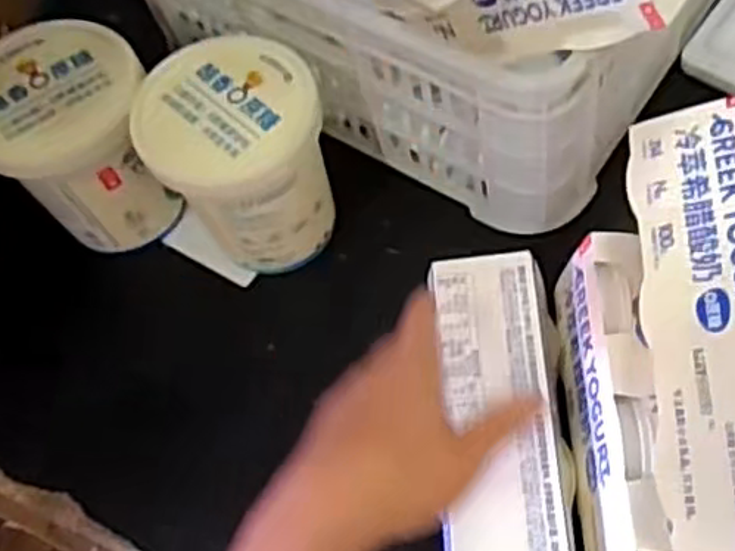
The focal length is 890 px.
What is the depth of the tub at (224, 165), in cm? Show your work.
Opposite edges: (246, 34), (246, 269)
Actual size ≈ 16.4 cm
Size in pixels = 269 - 34 = 235 px
Depth = focal length × actual size / size in pixels = 890 × 16.4 / 235 = 62.1 cm
